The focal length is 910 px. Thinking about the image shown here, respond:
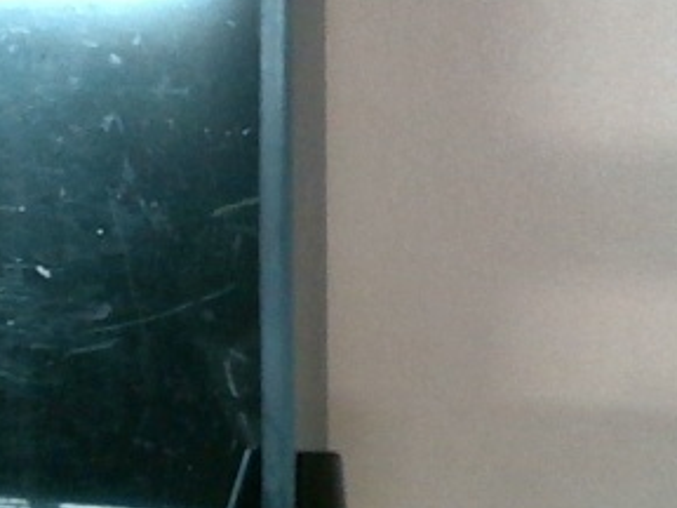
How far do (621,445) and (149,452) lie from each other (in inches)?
4.60

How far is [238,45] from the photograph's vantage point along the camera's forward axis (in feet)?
0.692

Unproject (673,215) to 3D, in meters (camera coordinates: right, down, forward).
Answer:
(0.079, -0.009, 0.211)

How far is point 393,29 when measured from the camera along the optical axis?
0.682 feet

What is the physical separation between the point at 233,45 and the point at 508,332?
0.313ft

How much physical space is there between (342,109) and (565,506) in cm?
11.4

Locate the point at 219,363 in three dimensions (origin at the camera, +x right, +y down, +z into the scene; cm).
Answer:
(-2.9, 2.6, 22.6)

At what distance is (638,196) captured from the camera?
21.1 centimetres

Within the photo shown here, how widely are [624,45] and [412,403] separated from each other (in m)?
0.100

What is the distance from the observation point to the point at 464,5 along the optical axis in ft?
0.672

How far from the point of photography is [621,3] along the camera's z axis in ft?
0.659

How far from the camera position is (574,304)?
0.718ft

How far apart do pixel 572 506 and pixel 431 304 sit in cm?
6.3

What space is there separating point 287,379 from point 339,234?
9.1 centimetres

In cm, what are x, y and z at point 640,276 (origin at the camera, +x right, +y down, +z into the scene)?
(7.2, 0.5, 21.6)

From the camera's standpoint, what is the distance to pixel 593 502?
0.757ft

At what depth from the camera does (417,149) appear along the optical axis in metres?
0.214

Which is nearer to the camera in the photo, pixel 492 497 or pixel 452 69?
pixel 452 69

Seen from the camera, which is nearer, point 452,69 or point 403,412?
point 452,69

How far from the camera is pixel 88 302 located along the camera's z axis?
0.745 ft
